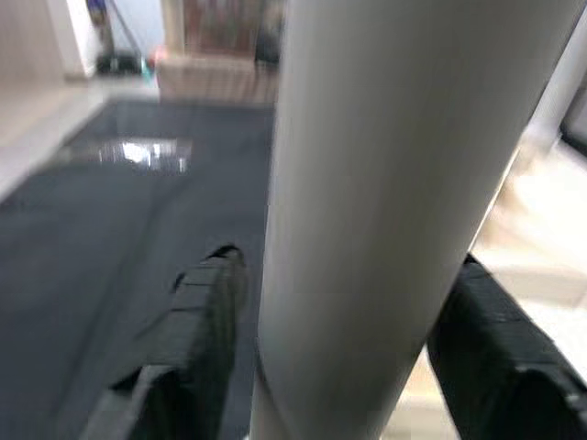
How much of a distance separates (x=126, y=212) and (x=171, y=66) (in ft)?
2.21

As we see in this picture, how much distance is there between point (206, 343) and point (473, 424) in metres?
0.05

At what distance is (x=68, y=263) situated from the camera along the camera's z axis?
11.25 inches

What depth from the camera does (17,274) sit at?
0.891 ft

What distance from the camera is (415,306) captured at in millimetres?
61

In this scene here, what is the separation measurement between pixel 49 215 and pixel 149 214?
0.09m

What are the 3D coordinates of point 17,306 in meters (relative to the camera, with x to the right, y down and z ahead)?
(-0.185, 0.060, 0.249)

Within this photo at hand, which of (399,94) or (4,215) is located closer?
(399,94)

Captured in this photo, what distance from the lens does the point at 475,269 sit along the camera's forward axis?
7.8 centimetres

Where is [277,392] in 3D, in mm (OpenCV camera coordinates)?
(-4, 37, 78)

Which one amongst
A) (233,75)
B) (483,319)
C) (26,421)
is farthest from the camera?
(233,75)

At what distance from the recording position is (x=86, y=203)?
1.150 feet

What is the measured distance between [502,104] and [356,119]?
0.060ft

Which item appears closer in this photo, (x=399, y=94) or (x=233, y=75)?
(x=399, y=94)

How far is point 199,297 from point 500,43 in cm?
6.3

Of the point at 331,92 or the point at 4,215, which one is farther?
the point at 4,215

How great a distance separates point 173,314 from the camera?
6.7cm

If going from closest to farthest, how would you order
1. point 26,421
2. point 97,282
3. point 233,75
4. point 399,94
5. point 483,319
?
point 399,94 < point 483,319 < point 26,421 < point 97,282 < point 233,75

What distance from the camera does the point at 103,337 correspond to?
23.6 centimetres

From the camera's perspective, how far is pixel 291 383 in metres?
0.07

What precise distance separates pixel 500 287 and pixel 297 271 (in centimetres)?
4.3

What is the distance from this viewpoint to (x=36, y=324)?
0.24 meters

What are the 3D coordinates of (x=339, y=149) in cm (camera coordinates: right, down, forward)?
(0.6, -0.9, 5.2)
